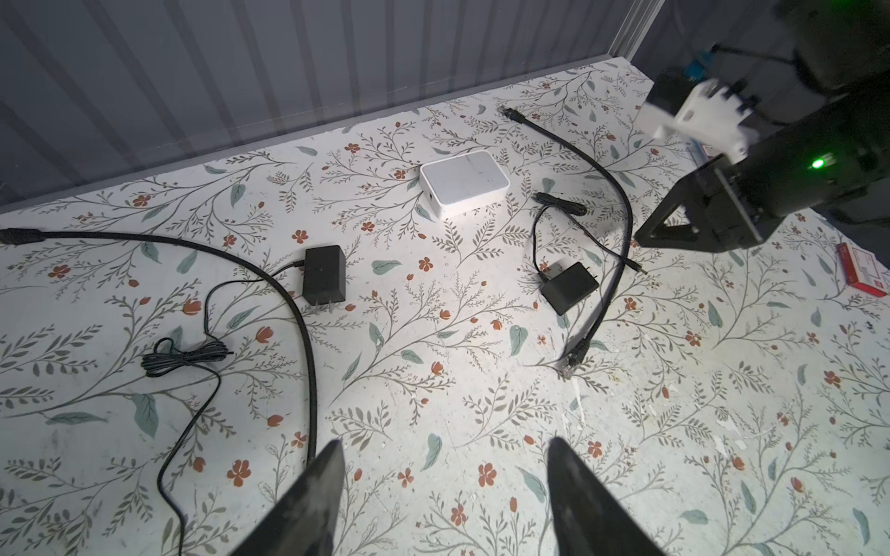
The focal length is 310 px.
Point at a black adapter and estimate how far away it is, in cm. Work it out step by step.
Location: (326, 259)
Edges: (324, 247), (324, 303)
Span in pixels = 303 - 247 = 56 px
True span ~ 5.3 cm
Depth = focal length * true span / span in pixels = 310 * 5.3 / 56 = 29.3 cm
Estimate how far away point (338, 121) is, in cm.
46.8
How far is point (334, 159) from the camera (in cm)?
40.9
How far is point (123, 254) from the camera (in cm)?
31.2
